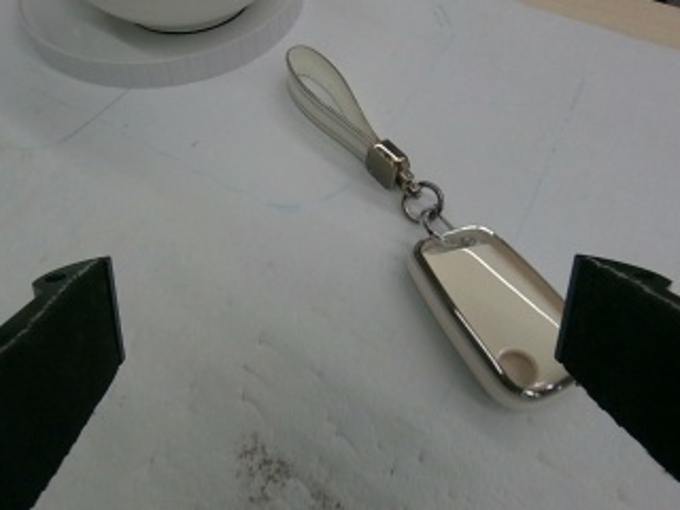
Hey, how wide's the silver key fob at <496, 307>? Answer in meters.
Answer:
approximately 0.040m
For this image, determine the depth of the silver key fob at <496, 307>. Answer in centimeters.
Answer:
approximately 15.9cm
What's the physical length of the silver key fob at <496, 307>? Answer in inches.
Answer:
approximately 2.5in
